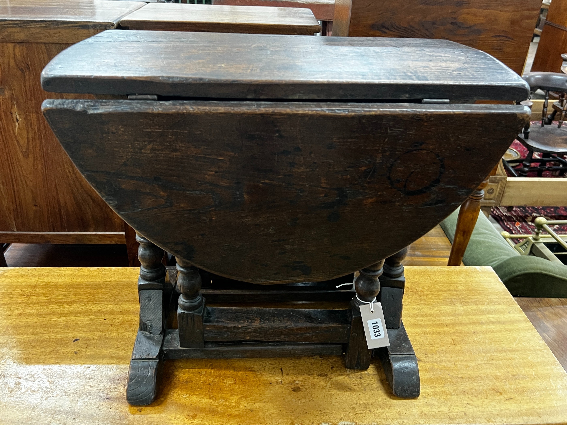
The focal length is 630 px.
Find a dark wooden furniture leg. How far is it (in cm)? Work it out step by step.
Pixel: (148, 326)
Endpoints: (143, 404), (153, 244)
Span in the image = √((153 - 143)² + (404 - 244)²) = 160 px
True span ≈ 23.8 cm
Depth = focal length · true span / span in the image = 630 · 23.8 / 160 = 93.7 cm
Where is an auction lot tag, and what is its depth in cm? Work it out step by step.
Pixel: (374, 326)
Endpoints: (368, 304), (378, 348)
Span in the image = √((378 - 368)² + (348 - 304)²) = 45 px
True span ≈ 6.7 cm
Depth = focal length · true span / span in the image = 630 · 6.7 / 45 = 93.8 cm
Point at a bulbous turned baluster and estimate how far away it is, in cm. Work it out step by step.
Pixel: (357, 328)
Endpoints: (354, 368), (373, 264)
Span in the image = √((373 - 354)² + (368 - 264)²) = 106 px
True span ≈ 15.6 cm
Depth = focal length · true span / span in the image = 630 · 15.6 / 106 = 92.7 cm
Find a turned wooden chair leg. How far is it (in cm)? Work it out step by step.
Pixel: (467, 221)
Endpoints: (450, 265), (499, 161)
Span in the image = √((499 - 450)² + (265 - 161)²) = 115 px
True span ≈ 23.4 cm
Depth = focal length · true span / span in the image = 630 · 23.4 / 115 = 128.2 cm
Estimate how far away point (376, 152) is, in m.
0.76
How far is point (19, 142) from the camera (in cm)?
114.2
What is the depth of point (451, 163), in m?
0.77
